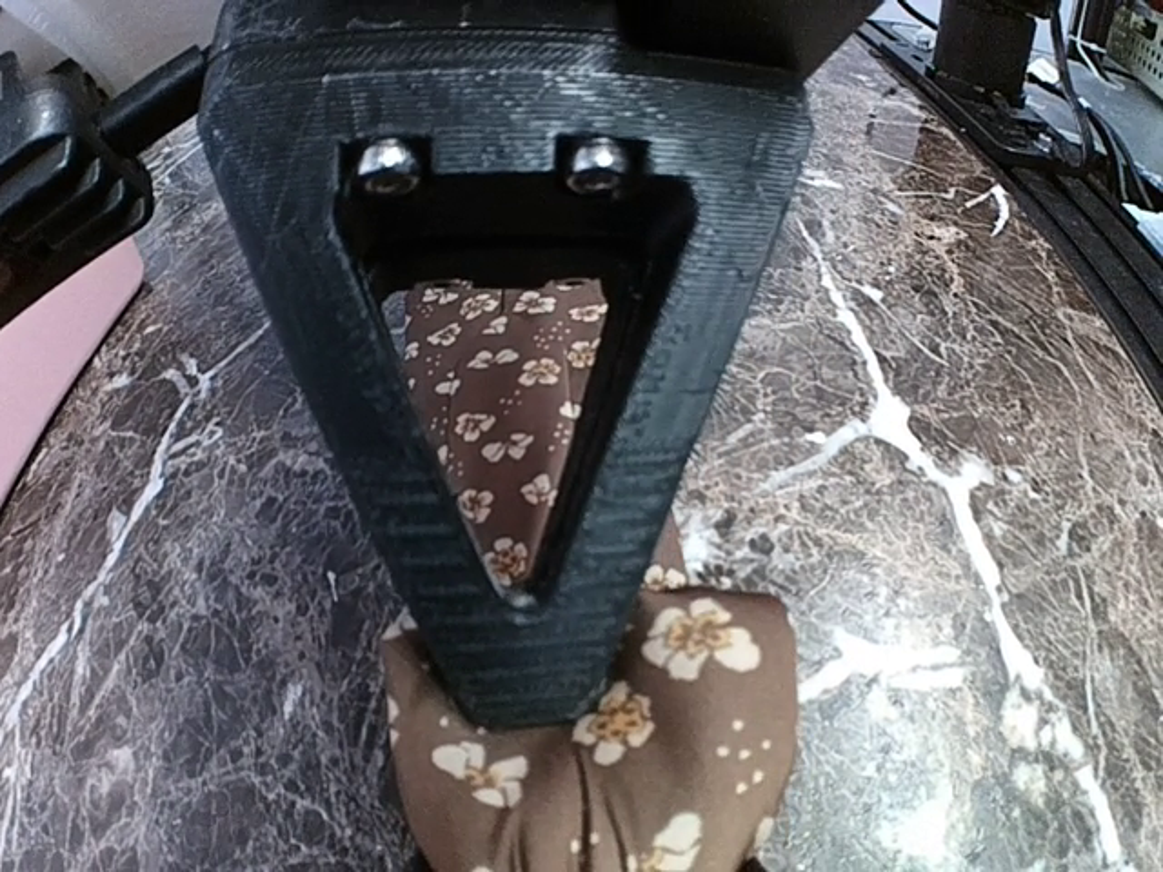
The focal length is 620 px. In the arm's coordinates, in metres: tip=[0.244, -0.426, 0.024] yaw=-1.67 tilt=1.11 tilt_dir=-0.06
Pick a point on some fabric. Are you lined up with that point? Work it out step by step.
Fabric: at (667, 780)
Where the gripper would land if lowered vertically: (581, 769)
Offset right in the image ≈ 0.013 m
Offset up in the image ≈ -0.006 m
Image right, in the arm's axes = (cos(yaw), sin(yaw)) = (cos(-1.67), sin(-1.67)) = (-0.099, -0.995)
Image up, in the arm's axes = (-sin(yaw), cos(yaw)) = (0.995, -0.099)
Move = offset right × image right + offset up × image up = 0.013 × (-0.099, -0.995) + (-0.006) × (0.995, -0.099) = (-0.007, -0.012) m
Target = tip + move = (0.244, -0.426) + (-0.007, -0.012) = (0.237, -0.438) m
Length of the move = √((-0.007)² + (-0.012)²) = 0.014 m
Lined up (within 0.02 m)? 0.014 < 0.02, so yes
